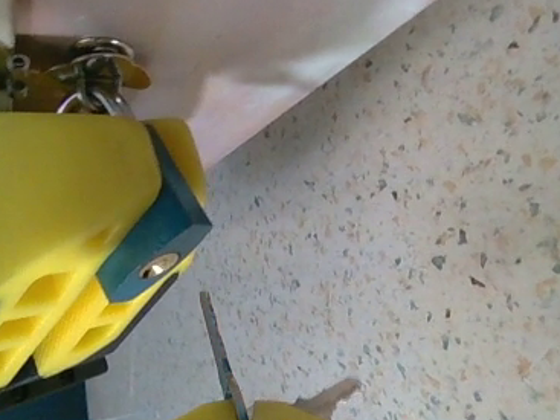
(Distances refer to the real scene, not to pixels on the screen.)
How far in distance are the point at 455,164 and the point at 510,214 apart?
0.018 meters

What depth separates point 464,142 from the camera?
13.0 cm

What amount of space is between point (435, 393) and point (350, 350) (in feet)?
0.118

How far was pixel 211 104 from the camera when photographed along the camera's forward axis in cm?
14.5

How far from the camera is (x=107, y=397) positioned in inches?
22.03

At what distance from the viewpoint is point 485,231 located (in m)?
0.126

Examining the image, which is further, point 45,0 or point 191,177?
point 191,177

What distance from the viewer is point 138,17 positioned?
0.320 ft

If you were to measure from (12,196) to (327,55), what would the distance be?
0.240 ft

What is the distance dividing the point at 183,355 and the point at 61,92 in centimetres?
23.1

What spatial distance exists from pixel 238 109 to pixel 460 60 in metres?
0.054

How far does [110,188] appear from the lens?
0.097 m

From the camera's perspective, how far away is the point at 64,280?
0.100 meters

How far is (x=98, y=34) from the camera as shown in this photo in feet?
0.332

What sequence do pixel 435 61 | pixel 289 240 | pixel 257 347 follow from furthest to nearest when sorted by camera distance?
pixel 257 347 → pixel 289 240 → pixel 435 61

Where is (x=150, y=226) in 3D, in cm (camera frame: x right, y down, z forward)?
(-2.3, 0.3, 10.3)

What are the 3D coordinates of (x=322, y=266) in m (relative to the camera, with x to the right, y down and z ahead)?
(0.013, 0.017, 0.186)

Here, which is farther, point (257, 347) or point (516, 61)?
point (257, 347)

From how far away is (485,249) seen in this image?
4.98 inches

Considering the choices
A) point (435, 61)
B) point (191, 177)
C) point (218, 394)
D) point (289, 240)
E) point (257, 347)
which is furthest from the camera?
point (218, 394)

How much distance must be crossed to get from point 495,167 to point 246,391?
0.160 m

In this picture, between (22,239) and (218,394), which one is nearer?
(22,239)

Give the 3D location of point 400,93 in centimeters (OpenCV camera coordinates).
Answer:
(2.9, -2.8, 14.8)
